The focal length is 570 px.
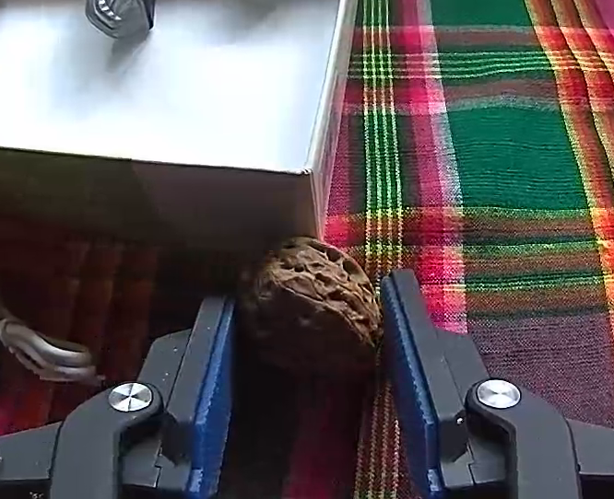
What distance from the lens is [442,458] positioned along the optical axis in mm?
76

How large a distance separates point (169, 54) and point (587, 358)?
0.510ft

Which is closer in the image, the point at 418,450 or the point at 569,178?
the point at 418,450

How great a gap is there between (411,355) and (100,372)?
0.075 metres

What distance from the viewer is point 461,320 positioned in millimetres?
128

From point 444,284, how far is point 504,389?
0.170ft

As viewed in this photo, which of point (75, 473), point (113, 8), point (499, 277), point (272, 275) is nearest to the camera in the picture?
point (75, 473)

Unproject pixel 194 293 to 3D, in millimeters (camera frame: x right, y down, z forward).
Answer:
(-27, 11, 136)

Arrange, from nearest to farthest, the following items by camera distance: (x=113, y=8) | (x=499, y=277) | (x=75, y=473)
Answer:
(x=75, y=473) → (x=499, y=277) → (x=113, y=8)

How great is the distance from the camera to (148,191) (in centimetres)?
11.9

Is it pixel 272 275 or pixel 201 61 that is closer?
pixel 272 275

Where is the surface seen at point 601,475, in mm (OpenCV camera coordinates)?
(41, 34, 69)

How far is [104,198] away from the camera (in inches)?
4.96

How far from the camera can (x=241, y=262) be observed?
0.453ft

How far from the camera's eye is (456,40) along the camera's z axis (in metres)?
0.174

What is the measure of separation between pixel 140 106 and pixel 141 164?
6.4 centimetres

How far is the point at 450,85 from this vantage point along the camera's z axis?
0.164 m

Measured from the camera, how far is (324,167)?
0.401ft

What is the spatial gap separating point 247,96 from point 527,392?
120 millimetres

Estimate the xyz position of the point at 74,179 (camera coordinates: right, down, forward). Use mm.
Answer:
(-53, -14, 121)

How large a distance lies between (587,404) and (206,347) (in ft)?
0.278

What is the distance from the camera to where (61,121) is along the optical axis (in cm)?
16.7

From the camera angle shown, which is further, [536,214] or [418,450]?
[536,214]
